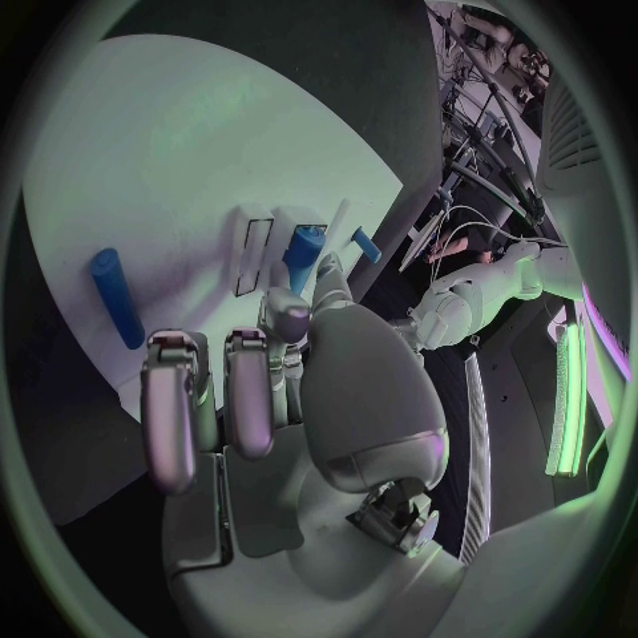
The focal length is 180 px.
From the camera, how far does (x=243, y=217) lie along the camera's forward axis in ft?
0.315

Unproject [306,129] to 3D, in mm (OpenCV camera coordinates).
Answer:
(-5, -96, 90)

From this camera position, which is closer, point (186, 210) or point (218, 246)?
point (186, 210)

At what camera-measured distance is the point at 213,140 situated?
0.060 m

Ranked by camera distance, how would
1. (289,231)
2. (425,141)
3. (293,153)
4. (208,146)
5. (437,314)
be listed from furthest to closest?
(437,314), (425,141), (289,231), (293,153), (208,146)

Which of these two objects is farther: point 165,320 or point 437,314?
point 437,314

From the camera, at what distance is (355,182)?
163 mm

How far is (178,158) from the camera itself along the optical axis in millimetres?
54

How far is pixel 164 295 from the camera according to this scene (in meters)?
0.091

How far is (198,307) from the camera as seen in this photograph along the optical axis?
0.400 ft

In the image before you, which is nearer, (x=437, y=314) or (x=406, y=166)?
(x=406, y=166)

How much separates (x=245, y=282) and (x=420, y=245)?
1.559 metres

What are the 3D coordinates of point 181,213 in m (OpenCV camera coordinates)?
(-0.068, -0.044, 0.071)

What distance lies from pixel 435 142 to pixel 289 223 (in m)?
0.339

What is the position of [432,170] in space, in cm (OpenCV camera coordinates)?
(28.6, -28.6, 32.0)

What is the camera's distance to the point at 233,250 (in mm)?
113

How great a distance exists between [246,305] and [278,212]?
8.0 centimetres

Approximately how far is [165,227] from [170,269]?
2.3 cm

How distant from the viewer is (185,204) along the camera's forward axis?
0.070 metres

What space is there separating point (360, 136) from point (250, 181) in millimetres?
106

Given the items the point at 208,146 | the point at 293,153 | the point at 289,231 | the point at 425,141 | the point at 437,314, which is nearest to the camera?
the point at 208,146

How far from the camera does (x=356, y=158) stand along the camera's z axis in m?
0.139
